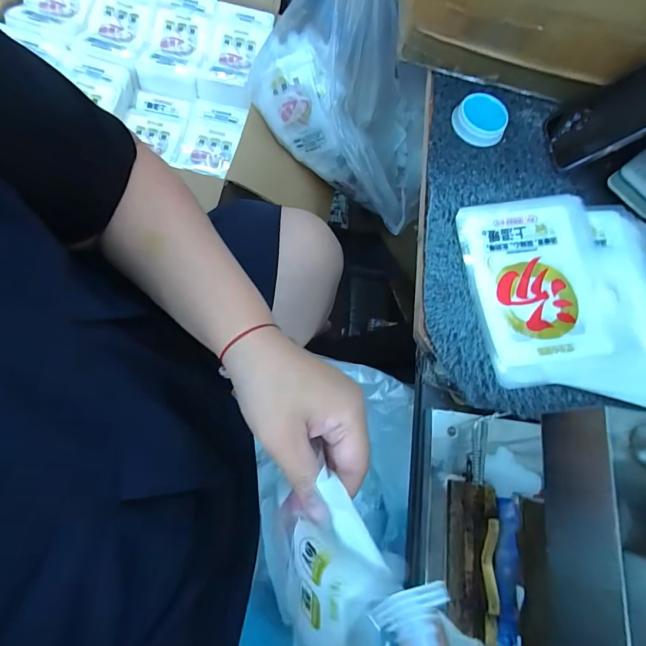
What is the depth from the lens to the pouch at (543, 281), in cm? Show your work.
Opposite edges: (503, 202), (543, 385)
Physical span across the view: about 18.8 cm
Apparent span = sqrt((543 - 503)^2 + (385 - 202)^2) = 187 px
Focal length: about 370 px
Depth = focal length * physical span / apparent span = 370 * 18.8 / 187 = 37.2 cm
